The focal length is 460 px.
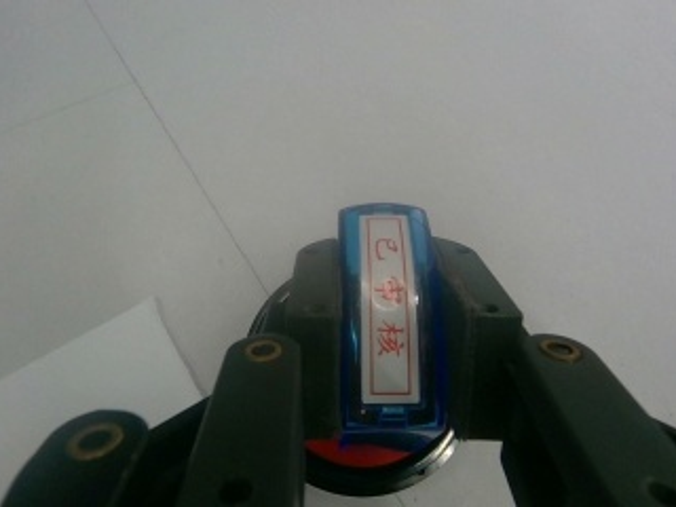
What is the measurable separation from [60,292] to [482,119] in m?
0.176

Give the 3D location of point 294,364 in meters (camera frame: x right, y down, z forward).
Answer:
(-0.006, 0.016, 0.068)

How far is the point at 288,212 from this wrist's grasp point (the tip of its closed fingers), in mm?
69

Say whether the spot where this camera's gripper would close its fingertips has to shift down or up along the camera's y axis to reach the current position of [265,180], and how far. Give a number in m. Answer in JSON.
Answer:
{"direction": "up", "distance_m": 0.034}

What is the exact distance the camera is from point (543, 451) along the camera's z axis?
0.063 meters

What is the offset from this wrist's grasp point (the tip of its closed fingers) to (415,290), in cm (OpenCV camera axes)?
(0.5, 0.1, -2.3)

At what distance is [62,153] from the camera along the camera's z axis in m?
0.176

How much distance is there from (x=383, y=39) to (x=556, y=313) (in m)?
0.145

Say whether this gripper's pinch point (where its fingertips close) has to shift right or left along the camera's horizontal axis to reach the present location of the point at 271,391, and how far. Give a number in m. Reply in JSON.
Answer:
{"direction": "left", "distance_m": 0.019}

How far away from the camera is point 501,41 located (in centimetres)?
22.0

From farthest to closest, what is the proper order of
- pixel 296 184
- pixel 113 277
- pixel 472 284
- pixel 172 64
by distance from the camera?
pixel 172 64, pixel 296 184, pixel 113 277, pixel 472 284

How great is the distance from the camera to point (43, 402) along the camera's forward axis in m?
0.137

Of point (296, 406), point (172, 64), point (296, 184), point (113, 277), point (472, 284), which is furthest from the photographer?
point (172, 64)

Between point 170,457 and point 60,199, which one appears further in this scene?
point 60,199

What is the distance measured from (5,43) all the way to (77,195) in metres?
0.090

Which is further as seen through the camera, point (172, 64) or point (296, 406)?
point (172, 64)

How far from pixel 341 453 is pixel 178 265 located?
0.279 ft

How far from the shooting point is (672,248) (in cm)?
17.5

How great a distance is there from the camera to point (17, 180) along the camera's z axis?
170 millimetres

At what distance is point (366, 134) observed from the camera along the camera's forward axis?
0.622 feet

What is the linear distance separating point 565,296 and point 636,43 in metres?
0.153

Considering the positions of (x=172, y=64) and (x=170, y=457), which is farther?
(x=172, y=64)

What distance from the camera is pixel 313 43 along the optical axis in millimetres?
210

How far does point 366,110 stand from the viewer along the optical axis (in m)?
0.195

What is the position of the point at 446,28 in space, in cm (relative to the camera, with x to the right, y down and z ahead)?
(5.3, -10.9, 22.1)

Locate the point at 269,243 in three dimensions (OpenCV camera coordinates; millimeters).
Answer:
(-25, -3, 165)

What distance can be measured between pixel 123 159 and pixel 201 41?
0.230ft
